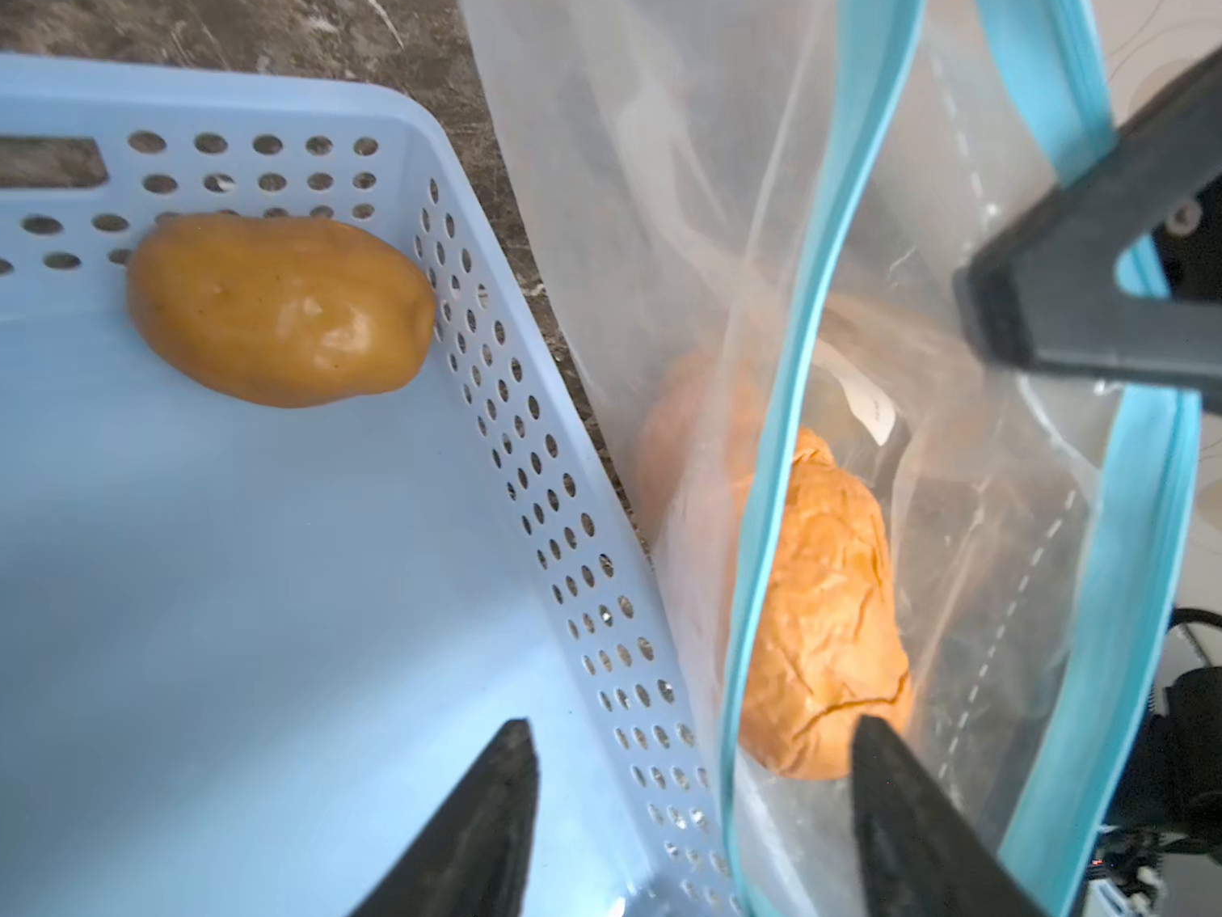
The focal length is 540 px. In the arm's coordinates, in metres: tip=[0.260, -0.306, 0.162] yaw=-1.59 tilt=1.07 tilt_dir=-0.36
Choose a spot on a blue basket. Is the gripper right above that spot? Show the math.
Blue basket: at (254, 608)
Where the gripper would land: (490, 753)
Error right in the picture ≈ -0.086 m
Error up in the picture ≈ 0.040 m
Picture right, in the arm's axes = (cos(yaw), sin(yaw)) = (cos(-1.59), sin(-1.59)) = (-0.019, -1.000)
Picture up, in the arm's axes = (-sin(yaw), cos(yaw)) = (1.000, -0.019)
Move = error right × picture right + error up × picture up = -0.086 × (-0.019, -1.000) + 0.040 × (1.000, -0.019) = (0.042, 0.085) m
New position = tip + move = (0.260, -0.306) + (0.042, 0.085) = (0.302, -0.221) m
Length of the move = √(0.042² + 0.085²) = 0.095 m
Lined up (within 0.02 m)? 0.095 ≥ 0.02, so no
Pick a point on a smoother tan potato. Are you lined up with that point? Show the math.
Smoother tan potato: at (286, 311)
Where the gripper would land: (490, 753)
Error right in the picture ≈ -0.098 m
Error up in the picture ≈ 0.121 m
Picture right, in the arm's axes = (cos(yaw), sin(yaw)) = (cos(-1.59), sin(-1.59)) = (-0.019, -1.000)
Picture up, in the arm's axes = (-sin(yaw), cos(yaw)) = (1.000, -0.019)
Move = error right × picture right + error up × picture up = -0.098 × (-0.019, -1.000) + 0.121 × (1.000, -0.019) = (0.123, 0.096) m
New position = tip + move = (0.260, -0.306) + (0.123, 0.096) = (0.383, -0.210) m
Length of the move = √(0.123² + 0.096²) = 0.156 m
Lined up (within 0.02 m)? 0.156 ≥ 0.02, so no
